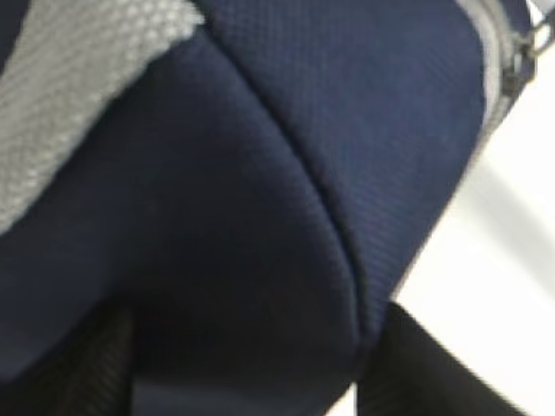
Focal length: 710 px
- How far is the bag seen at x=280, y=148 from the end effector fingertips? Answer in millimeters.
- Roughly 45 mm.
